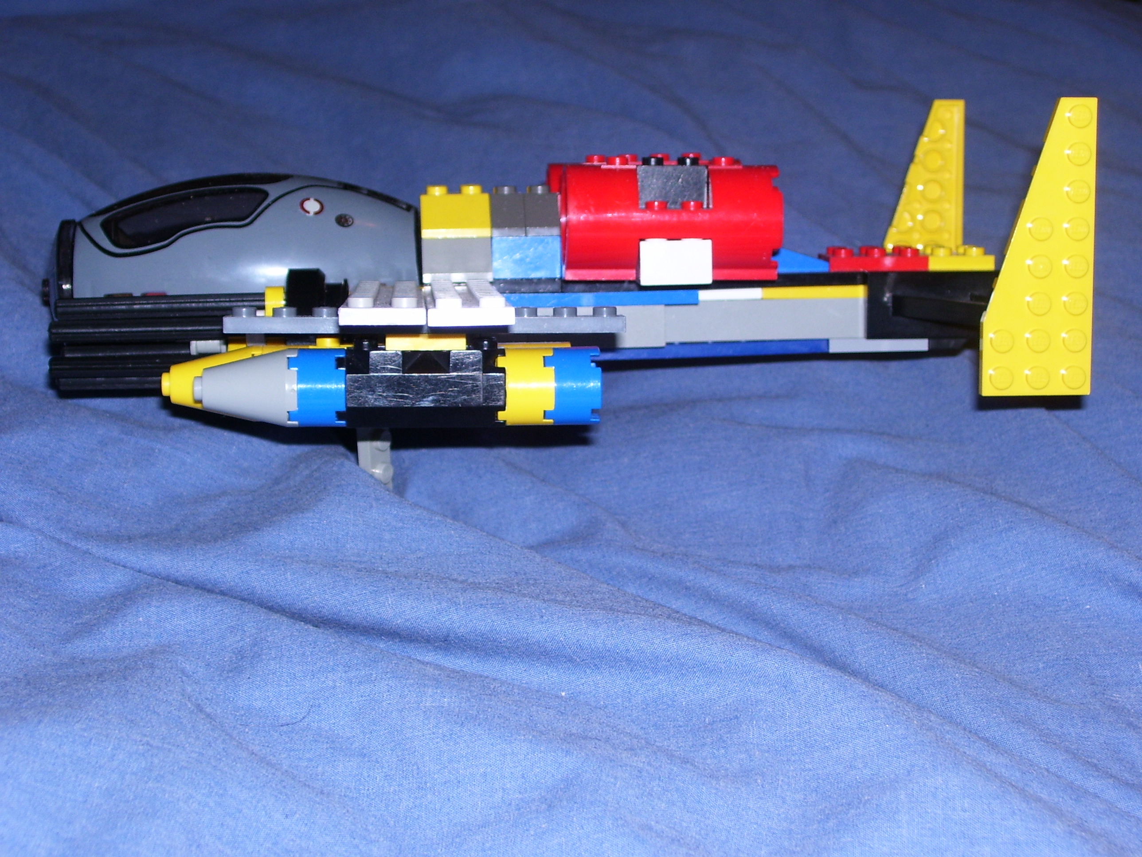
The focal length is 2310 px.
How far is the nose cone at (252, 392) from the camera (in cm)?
47.1
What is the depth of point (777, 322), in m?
0.546
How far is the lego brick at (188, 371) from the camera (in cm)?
48.5
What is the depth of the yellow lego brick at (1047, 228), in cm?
49.8
